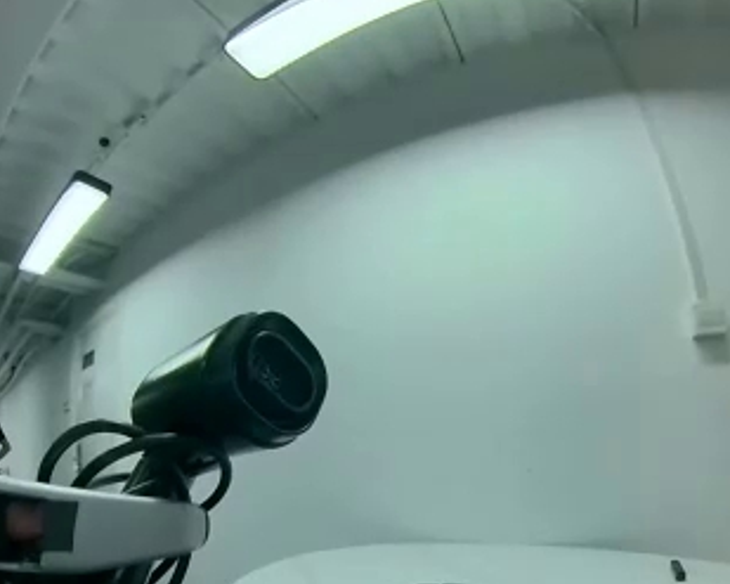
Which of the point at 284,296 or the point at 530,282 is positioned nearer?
the point at 530,282

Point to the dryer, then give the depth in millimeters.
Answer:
(232, 386), 157 millimeters

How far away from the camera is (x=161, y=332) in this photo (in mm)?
1988

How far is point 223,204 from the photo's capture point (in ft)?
6.572

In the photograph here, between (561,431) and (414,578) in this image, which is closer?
(414,578)

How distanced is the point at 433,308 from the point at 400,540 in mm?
748

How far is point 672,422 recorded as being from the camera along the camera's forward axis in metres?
0.658

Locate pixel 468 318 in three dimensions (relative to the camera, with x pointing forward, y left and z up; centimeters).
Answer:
(105.7, -31.1, -7.1)

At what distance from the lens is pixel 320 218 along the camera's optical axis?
1.543 meters

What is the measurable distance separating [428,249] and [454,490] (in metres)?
0.781

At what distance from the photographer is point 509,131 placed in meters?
1.223

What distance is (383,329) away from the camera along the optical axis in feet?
3.939

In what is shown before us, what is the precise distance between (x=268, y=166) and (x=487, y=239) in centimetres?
124.7

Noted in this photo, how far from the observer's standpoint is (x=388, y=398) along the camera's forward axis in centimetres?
110.5

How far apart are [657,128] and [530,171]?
1.502 feet

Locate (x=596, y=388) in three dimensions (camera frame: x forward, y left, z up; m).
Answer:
(0.793, -0.609, -0.229)

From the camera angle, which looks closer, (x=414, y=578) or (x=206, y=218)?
(x=414, y=578)

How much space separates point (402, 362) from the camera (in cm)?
112.2
